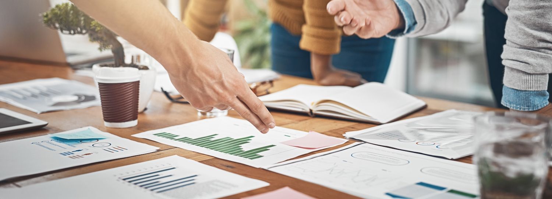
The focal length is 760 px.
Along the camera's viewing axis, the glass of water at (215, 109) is four feet out.
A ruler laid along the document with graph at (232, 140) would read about one foot.
